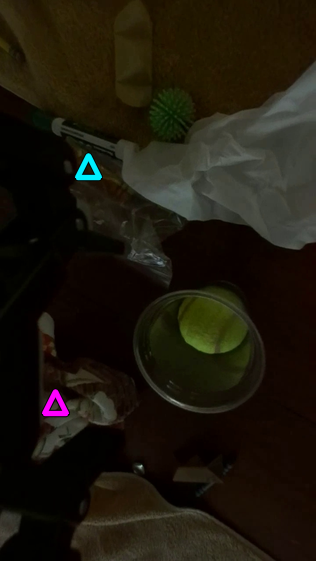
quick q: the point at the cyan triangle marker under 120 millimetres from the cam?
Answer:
No.
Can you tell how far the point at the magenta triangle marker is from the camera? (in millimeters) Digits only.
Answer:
341
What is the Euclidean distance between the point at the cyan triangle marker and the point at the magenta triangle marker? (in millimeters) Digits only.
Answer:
241
